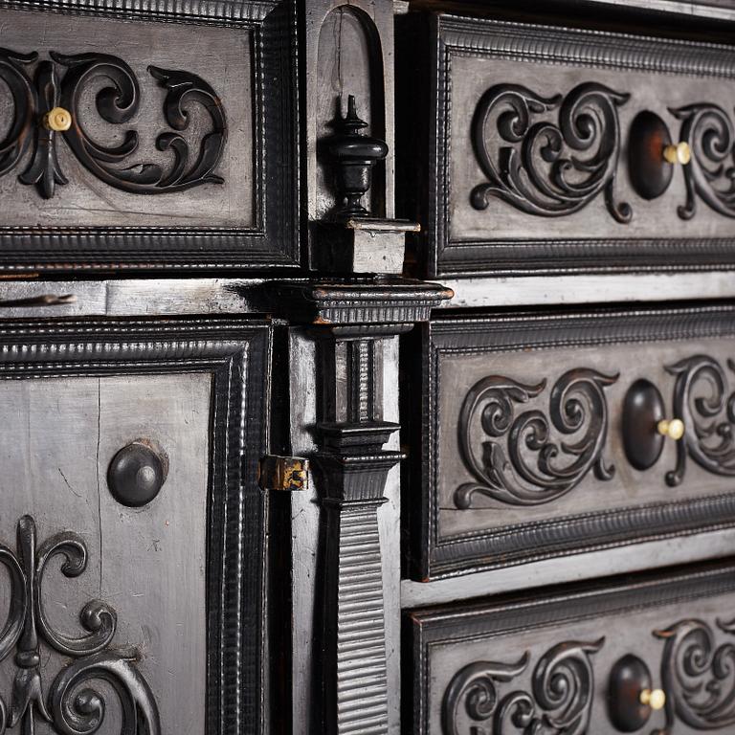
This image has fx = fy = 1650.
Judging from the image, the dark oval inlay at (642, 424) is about two inches long.
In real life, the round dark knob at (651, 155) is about two inches long.
